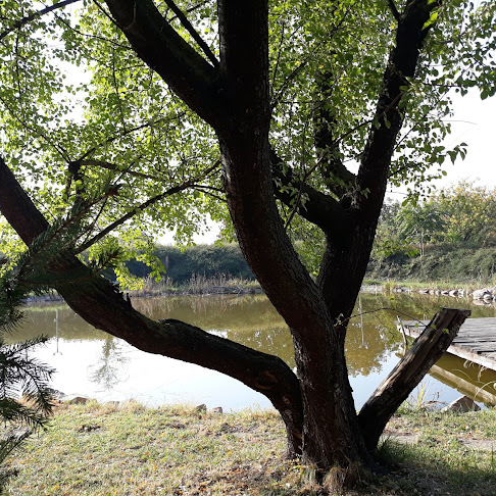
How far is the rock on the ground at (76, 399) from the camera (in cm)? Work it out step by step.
Endpoints: (61, 400), (88, 400)
Physical size ~ 34.9 cm
Apparent size = 88 - 61 = 27 px
Focal length ~ 470 px
Depth = focal length * physical size / apparent size = 470 * 34.9 / 27 = 607.5 cm
